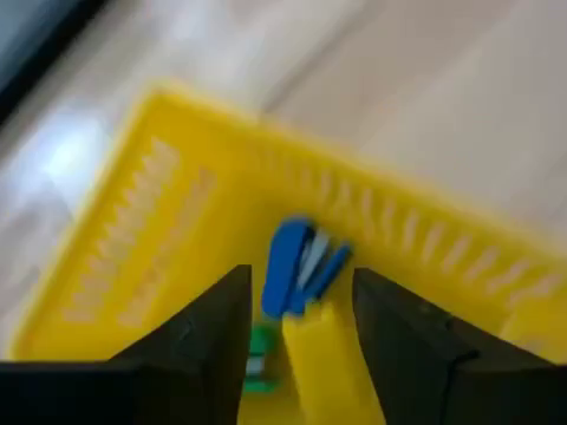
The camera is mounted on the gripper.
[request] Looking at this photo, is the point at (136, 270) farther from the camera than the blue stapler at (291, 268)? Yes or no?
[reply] yes
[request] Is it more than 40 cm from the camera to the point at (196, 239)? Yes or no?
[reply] no
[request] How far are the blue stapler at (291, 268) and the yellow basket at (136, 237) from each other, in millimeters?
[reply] approximately 70 mm
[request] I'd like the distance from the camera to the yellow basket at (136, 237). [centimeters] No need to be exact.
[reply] approximately 16 cm
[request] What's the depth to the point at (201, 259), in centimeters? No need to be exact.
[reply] approximately 18 cm
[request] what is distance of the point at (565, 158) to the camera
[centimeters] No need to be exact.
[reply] approximately 15 cm
